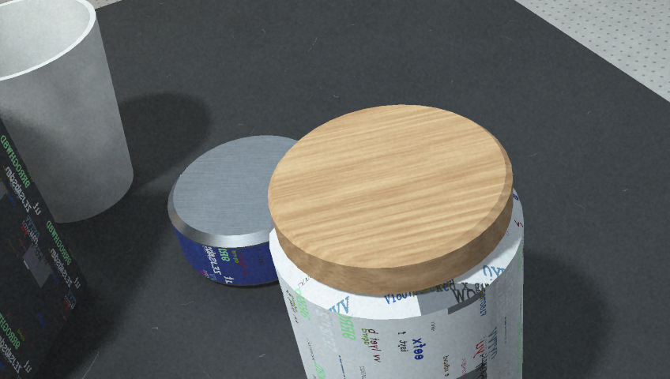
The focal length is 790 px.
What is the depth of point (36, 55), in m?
0.457
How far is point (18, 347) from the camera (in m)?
0.358
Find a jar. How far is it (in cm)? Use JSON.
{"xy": [400, 247], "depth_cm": 21.8}
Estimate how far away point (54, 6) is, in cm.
44.0
